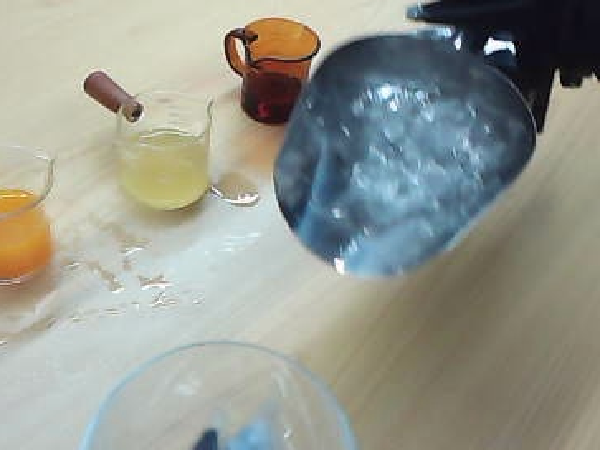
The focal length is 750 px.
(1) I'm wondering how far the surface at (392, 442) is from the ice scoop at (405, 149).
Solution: 15.4 cm.
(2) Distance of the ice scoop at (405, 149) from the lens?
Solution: 39.1 cm.
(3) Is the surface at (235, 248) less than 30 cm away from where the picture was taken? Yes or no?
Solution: No.
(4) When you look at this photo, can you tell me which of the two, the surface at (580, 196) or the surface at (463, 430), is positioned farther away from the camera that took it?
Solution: The surface at (580, 196).
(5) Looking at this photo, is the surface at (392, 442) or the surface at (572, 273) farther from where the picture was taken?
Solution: The surface at (572, 273).
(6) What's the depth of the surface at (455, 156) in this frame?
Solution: 39.4 cm.
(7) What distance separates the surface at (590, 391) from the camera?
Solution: 44.5 cm.
